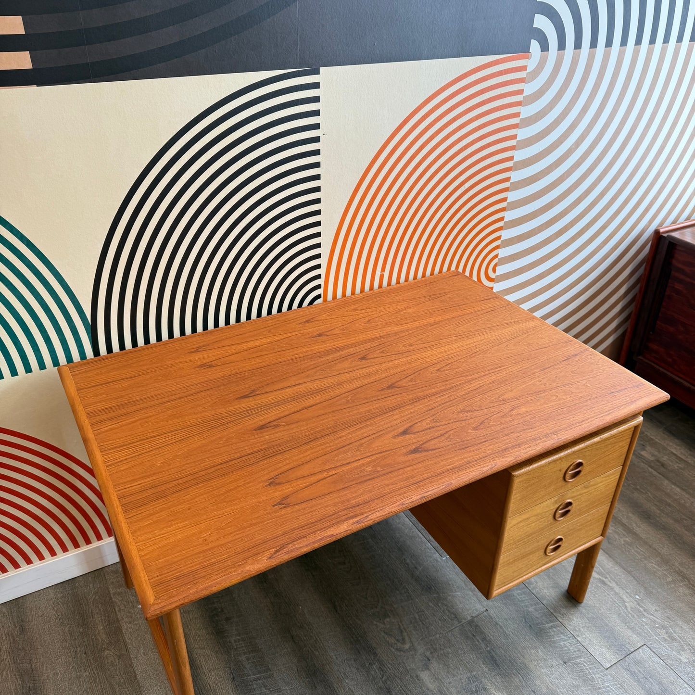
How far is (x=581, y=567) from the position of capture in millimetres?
1681

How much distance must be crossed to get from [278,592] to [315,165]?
118 cm

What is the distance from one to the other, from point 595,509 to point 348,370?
0.70m

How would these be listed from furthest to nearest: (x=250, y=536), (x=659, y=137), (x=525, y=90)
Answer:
(x=659, y=137) → (x=525, y=90) → (x=250, y=536)

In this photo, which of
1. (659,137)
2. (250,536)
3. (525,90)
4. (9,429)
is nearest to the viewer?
(250,536)

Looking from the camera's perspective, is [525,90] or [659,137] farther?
[659,137]

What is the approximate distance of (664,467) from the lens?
2.21 meters

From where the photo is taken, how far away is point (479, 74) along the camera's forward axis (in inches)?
70.0

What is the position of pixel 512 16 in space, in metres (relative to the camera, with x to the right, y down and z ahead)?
(0.46, -0.92, 1.74)

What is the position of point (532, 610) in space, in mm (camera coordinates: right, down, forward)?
(500, 711, 1704)

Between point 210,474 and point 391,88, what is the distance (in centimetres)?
111

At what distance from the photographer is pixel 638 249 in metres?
2.48

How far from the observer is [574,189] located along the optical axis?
2.18 metres

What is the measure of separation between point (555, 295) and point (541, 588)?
1083 mm

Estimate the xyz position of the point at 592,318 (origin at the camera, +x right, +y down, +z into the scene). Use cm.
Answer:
(98, -12, 253)

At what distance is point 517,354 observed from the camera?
1.55 meters

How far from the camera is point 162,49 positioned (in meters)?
1.36

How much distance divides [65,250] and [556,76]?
4.91 ft

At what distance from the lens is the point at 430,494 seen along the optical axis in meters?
1.13

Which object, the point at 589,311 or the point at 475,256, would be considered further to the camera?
the point at 589,311

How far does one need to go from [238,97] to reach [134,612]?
1.37 m

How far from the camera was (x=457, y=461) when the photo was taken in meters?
1.21

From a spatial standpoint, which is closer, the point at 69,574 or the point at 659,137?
the point at 69,574
